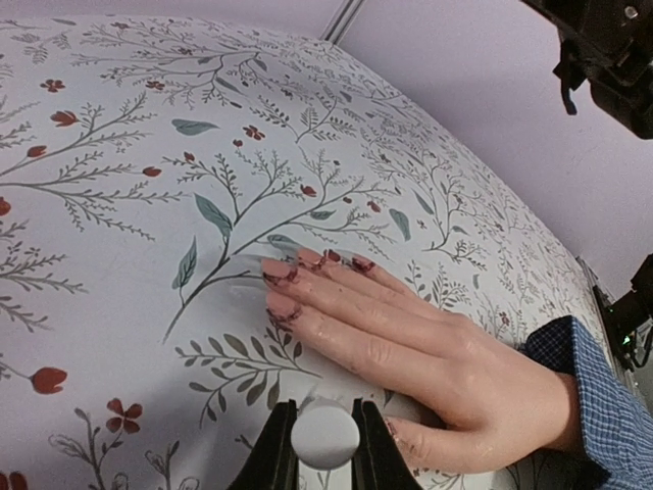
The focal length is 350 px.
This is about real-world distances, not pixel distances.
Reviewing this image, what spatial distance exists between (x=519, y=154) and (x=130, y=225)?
0.700 metres

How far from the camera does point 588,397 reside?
0.143 meters

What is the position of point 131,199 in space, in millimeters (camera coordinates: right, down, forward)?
(-86, -18, 139)

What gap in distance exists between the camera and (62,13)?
0.754ft

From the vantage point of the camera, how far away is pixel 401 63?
66.2 cm

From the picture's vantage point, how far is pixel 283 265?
0.438 ft

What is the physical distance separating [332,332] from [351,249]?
0.083 meters

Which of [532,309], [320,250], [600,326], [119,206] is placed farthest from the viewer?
[600,326]

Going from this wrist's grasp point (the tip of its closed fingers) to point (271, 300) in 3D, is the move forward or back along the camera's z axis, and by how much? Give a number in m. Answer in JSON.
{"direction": "forward", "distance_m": 0.027}

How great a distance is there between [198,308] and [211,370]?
0.082 ft

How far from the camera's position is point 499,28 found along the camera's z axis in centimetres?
53.6

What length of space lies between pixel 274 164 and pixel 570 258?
610mm

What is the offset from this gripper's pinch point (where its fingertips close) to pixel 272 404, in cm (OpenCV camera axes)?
(-1.8, 0.7, 2.0)

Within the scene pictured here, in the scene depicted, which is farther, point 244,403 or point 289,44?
point 289,44

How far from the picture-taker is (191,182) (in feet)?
0.549

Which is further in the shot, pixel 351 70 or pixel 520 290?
pixel 351 70

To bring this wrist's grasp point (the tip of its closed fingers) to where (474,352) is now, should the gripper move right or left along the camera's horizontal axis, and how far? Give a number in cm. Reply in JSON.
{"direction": "right", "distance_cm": 6.8}

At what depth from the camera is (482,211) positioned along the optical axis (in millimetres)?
389

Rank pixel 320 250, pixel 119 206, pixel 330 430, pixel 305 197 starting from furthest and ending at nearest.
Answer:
1. pixel 305 197
2. pixel 320 250
3. pixel 119 206
4. pixel 330 430

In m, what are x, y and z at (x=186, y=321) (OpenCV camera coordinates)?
(-0.050, 0.030, 0.118)

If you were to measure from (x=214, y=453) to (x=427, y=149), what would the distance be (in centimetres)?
42.4

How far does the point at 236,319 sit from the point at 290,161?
13.1 cm

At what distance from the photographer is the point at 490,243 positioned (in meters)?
0.332

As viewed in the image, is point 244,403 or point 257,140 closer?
point 244,403

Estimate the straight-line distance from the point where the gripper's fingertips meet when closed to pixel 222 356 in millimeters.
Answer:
44

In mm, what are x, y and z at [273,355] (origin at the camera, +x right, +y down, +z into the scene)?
(-19, 45, 129)

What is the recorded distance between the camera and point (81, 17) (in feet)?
0.741
